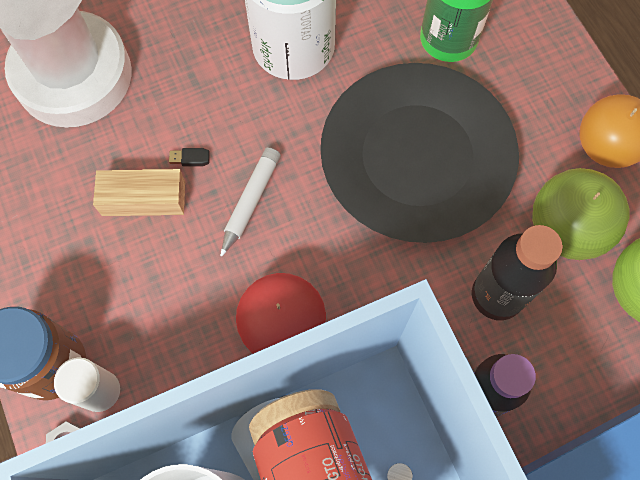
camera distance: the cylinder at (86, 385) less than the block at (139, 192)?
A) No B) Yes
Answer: B)
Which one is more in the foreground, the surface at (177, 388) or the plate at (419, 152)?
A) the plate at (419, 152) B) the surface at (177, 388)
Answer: B)
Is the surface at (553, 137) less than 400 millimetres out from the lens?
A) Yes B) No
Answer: B)
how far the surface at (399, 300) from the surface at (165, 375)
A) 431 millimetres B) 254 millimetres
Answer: B)
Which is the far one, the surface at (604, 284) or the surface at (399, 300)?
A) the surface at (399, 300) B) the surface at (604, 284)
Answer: B)
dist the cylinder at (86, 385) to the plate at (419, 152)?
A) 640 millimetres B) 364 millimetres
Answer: B)
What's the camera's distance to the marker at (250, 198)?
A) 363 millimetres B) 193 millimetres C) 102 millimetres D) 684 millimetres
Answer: D)
